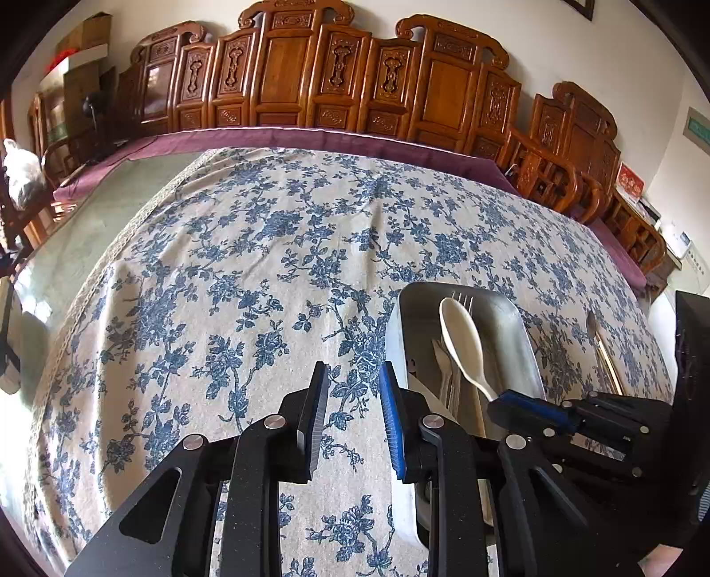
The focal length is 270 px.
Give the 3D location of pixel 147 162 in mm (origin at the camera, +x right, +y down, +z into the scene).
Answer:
(-508, -344, 460)

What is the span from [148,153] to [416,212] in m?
1.121

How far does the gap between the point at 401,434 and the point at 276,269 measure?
24.5 cm

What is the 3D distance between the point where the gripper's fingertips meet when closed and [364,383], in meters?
0.097

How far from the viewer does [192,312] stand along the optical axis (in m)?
0.236

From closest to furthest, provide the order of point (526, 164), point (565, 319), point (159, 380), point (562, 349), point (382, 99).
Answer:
point (159, 380), point (562, 349), point (565, 319), point (526, 164), point (382, 99)

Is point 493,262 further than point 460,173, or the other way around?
point 460,173

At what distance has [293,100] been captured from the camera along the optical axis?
0.914 metres

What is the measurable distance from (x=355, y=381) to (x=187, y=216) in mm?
329

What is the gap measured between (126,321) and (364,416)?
256mm

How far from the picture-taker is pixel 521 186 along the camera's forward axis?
2.830ft

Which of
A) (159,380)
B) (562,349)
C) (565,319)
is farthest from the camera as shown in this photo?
(565,319)

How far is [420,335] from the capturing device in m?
0.253

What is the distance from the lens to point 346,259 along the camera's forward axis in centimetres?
31.1

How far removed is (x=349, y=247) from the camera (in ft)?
1.068

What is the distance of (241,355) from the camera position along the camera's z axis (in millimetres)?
219

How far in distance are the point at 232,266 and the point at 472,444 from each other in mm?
284

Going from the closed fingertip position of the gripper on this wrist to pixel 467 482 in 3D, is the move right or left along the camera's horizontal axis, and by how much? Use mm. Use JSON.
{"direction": "right", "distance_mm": 28}

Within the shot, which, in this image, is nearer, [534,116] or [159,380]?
[159,380]

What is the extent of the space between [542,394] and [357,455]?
154 millimetres

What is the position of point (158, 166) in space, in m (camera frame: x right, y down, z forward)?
(-0.444, -0.308, 0.442)

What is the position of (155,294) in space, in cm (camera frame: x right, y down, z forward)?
(-21.8, -0.8, 24.2)

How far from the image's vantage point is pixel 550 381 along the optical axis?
0.240 metres

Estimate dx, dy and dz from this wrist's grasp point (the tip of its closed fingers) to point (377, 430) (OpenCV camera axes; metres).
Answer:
(0.018, 0.065, 0.065)

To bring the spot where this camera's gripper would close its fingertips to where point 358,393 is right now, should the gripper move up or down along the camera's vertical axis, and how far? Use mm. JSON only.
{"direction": "down", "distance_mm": 40}

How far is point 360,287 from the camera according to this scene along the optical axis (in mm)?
286

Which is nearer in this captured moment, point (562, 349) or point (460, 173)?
point (562, 349)
